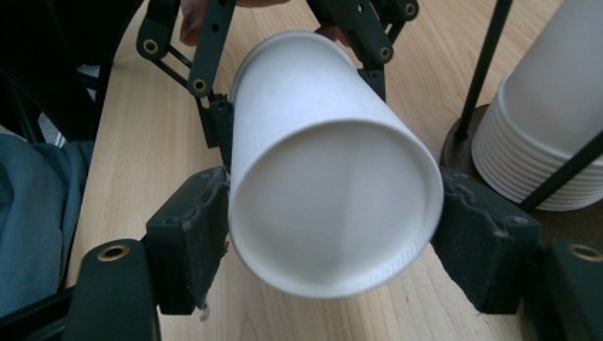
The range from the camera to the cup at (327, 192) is 71 millimeters.
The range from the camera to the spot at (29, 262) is 193 millimeters.
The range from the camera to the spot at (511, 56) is 263 millimeters.
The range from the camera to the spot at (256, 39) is 332 millimeters.
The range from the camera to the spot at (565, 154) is 142 millimeters.
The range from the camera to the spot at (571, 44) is 123 millimeters.
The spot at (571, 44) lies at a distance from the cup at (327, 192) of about 127 millimeters.
